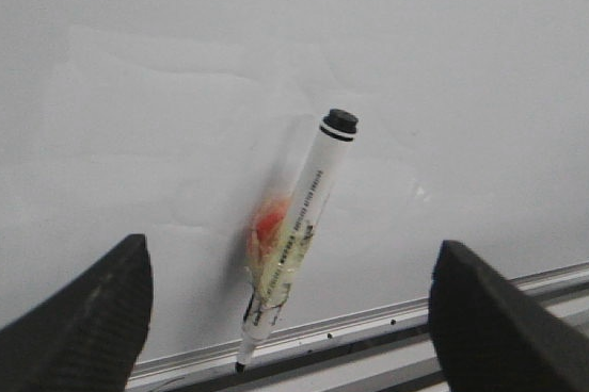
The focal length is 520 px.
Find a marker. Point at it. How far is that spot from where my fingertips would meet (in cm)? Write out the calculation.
Where the fingertips would meet: pixel (294, 274), depth: about 11.6 cm
Marker: pixel (336, 132), depth: about 20.6 cm
Ahead = object depth - fingertip depth = 20.6 - 11.6 = 9.0 cm
Right of the fingertips: about 1.6 cm
Down from the fingertips: about -3.0 cm
Straight-line distance = sqrt(ahead^2 + right^2 + down^2) = sqrt(9.0^2 + 1.6^2 + (-3.0)^2) = 9.6 cm
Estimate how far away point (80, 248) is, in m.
0.20
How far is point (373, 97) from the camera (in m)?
0.24
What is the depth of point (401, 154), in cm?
26.1
